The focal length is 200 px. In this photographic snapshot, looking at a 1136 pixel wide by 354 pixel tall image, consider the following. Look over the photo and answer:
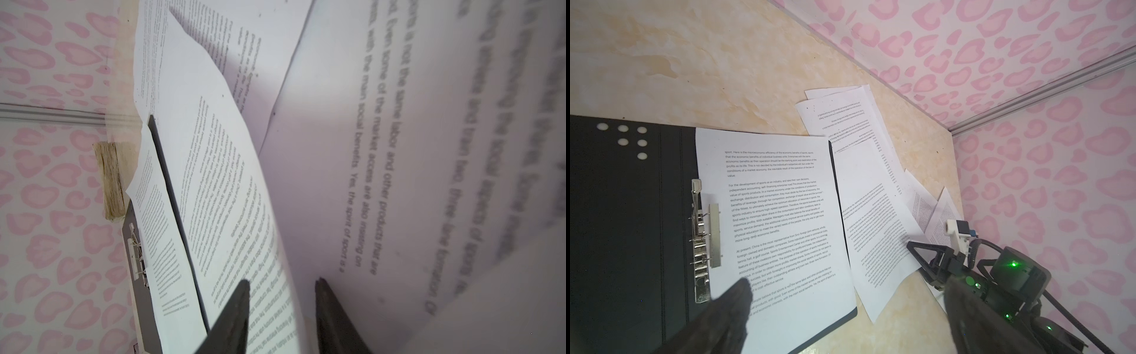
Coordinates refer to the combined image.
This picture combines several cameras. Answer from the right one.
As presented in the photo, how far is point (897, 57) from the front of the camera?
21.16 inches

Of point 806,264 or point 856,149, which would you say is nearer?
point 806,264

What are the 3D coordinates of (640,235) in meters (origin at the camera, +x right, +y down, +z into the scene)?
(-0.218, 0.059, 0.210)

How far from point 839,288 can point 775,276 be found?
116mm

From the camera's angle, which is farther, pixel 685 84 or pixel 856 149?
pixel 856 149

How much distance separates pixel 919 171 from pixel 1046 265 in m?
0.443

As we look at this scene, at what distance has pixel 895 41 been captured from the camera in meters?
0.499

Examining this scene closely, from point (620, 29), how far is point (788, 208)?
292 mm

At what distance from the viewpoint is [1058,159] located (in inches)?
23.19

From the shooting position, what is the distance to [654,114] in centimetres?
24.1

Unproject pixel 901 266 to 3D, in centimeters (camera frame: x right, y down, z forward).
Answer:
(12.6, 19.0, 44.7)

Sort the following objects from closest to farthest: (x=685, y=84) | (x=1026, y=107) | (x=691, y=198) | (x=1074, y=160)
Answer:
(x=691, y=198), (x=685, y=84), (x=1074, y=160), (x=1026, y=107)

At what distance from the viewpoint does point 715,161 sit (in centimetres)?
26.6

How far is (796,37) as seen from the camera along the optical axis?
40.7 cm

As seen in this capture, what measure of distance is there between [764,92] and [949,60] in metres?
0.504

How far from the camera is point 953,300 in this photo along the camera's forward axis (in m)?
0.086

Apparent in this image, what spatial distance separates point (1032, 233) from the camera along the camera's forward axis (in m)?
0.603
